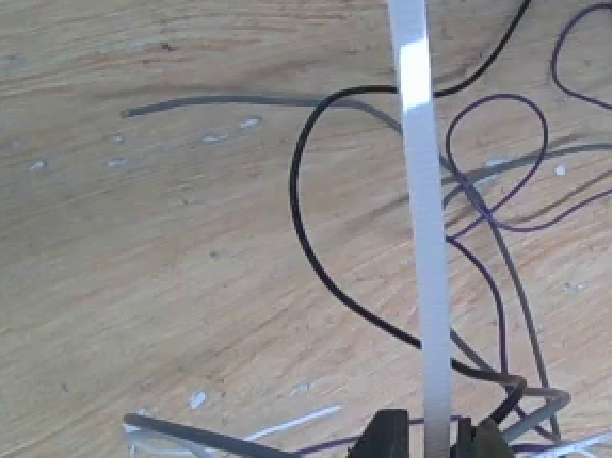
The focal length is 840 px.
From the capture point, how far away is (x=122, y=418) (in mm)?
310

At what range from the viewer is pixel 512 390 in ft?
1.125

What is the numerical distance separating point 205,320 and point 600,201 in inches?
7.41

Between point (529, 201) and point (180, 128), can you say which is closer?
point (180, 128)

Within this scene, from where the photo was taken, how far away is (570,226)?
0.372 metres

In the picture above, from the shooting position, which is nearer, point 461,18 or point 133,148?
point 133,148

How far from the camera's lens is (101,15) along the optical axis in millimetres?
342

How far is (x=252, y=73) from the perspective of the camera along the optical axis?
1.151ft

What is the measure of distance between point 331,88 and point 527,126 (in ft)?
0.300

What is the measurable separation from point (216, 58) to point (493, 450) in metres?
0.260

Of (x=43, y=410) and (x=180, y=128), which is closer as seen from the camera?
(x=43, y=410)

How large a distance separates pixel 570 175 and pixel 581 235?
28 mm

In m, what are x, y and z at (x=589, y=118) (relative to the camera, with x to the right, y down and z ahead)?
(0.133, -0.052, 0.386)

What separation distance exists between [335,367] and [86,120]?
0.131 m

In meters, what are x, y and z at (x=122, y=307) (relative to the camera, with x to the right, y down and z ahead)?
(-0.066, 0.030, 0.319)

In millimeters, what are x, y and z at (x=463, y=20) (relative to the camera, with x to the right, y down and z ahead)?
(71, -92, 380)

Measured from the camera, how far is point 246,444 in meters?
0.317

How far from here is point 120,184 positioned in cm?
32.9

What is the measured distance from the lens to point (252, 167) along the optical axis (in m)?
0.342

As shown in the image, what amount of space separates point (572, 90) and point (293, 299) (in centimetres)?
16.7

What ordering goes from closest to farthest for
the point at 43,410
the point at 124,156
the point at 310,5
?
the point at 43,410, the point at 124,156, the point at 310,5

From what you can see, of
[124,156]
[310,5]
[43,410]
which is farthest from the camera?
[310,5]

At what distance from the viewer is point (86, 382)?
31.0cm
